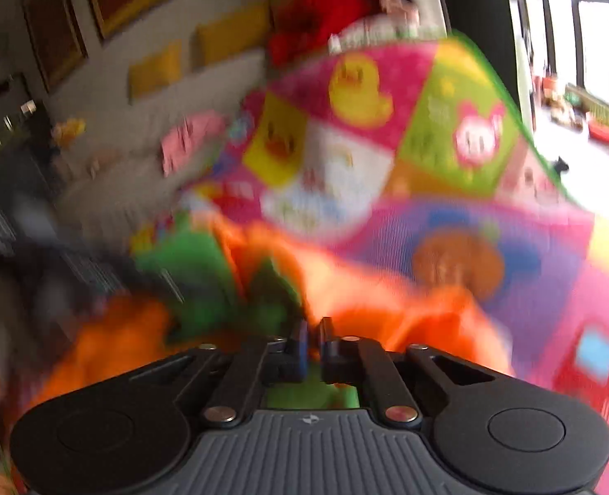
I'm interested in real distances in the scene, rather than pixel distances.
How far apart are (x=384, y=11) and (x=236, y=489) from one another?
3.199 ft

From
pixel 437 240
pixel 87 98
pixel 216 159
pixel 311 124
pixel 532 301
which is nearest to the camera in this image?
pixel 532 301

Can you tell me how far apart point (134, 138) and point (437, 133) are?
1.590 m

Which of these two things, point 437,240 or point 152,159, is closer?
point 437,240

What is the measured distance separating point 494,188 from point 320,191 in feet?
1.101

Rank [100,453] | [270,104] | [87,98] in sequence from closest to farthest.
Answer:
[100,453], [270,104], [87,98]

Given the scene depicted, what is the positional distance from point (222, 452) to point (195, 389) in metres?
0.025

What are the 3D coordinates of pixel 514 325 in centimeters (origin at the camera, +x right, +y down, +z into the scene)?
(15.5, 5.8, 18.3)

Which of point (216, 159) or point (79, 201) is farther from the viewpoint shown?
point (79, 201)

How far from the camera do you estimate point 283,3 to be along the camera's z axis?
1034 millimetres

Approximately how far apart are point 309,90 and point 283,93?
94 millimetres

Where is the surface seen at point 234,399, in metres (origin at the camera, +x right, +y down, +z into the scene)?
(-0.016, 0.033, 0.061)

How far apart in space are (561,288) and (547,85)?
308.7 cm

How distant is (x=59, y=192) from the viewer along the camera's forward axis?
154.1 centimetres

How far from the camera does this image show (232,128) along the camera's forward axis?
79.8 centimetres

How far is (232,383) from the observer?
6.8 centimetres

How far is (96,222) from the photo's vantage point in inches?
40.14

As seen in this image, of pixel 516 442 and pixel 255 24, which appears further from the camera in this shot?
pixel 255 24

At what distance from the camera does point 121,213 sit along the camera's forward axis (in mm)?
929

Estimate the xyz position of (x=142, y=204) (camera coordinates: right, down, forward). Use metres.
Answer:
(-0.514, -0.138, 0.872)

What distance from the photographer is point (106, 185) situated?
3.774 feet

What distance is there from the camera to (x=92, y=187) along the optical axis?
1.233 metres

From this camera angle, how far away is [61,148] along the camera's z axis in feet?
5.610
